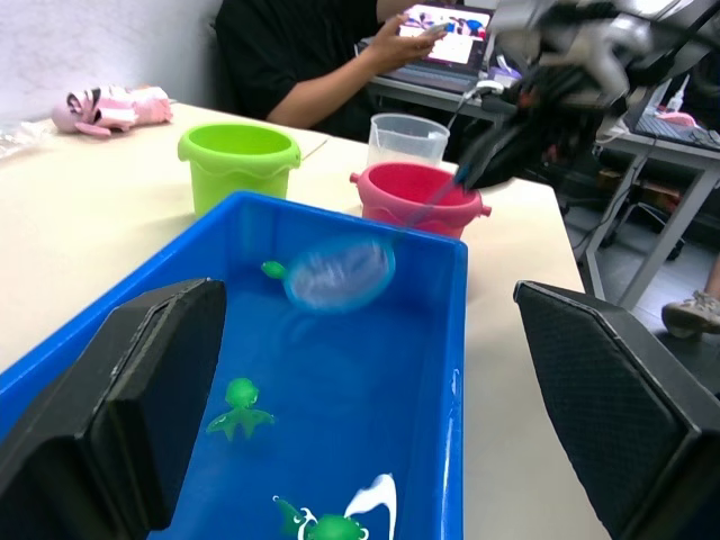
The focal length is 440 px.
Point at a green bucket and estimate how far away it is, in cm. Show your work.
Position in the image: (233, 158)
Edge pixels: (192, 172), (298, 149)
Size in pixels = sqrt((298 - 192)^2 + (172 - 149)^2) = 108 px
Actual size: about 10.2 cm
Distance = focal length * actual size / size in pixels = 440 * 10.2 / 108 = 41.6 cm
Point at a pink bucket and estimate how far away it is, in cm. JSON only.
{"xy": [396, 186], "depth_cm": 45.8}
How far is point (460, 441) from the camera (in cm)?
19.2
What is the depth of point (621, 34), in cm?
26.1
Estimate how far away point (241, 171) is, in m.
0.394
